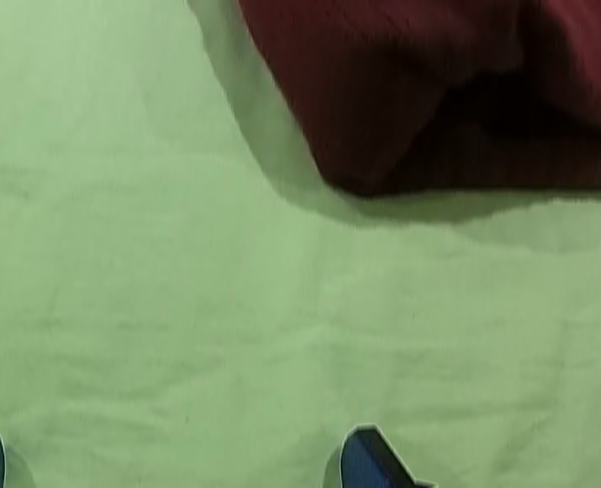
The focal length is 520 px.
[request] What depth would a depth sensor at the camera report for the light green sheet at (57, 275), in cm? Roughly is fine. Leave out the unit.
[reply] 12
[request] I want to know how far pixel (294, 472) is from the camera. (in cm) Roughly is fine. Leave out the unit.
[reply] 11
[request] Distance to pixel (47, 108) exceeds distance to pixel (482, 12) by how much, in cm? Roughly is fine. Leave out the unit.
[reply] 3
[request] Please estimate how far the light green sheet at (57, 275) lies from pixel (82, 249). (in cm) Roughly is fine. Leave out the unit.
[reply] 1
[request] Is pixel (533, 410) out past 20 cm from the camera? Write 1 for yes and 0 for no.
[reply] 0
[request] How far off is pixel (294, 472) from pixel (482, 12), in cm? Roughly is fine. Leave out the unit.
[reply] 13
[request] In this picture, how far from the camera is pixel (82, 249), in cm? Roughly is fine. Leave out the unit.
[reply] 13
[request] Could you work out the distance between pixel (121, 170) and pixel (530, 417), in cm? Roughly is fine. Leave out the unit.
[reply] 14
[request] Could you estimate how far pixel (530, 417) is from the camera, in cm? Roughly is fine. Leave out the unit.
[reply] 13
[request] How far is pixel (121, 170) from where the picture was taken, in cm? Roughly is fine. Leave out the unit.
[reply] 15
